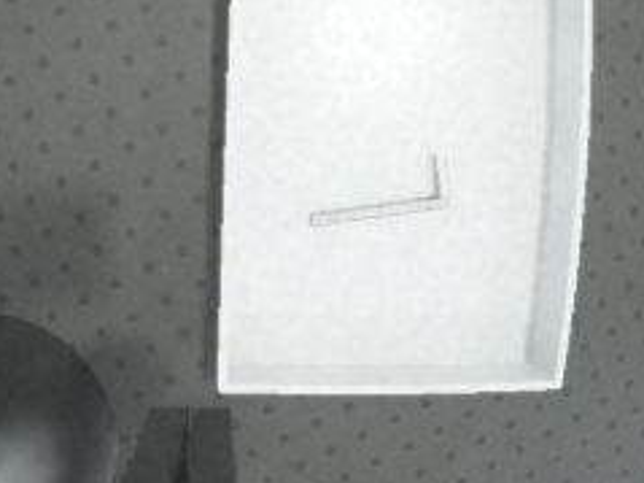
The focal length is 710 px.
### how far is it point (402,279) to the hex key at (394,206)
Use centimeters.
2.6

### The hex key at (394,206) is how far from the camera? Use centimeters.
22.9

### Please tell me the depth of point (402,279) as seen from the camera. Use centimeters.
23.8

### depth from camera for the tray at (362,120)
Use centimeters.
22.7

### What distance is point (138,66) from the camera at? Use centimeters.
21.8

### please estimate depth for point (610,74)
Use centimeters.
23.9

